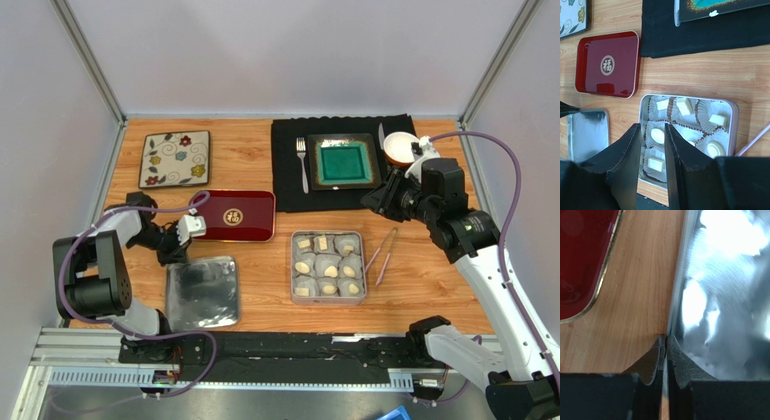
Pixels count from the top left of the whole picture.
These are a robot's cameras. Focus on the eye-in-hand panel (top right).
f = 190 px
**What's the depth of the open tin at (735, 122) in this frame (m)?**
0.332m

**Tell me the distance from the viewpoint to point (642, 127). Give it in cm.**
40.8cm

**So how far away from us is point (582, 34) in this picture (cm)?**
57.1cm

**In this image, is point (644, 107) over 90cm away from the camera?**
no

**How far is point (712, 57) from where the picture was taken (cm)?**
37.2cm

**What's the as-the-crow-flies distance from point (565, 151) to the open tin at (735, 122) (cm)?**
55.8cm

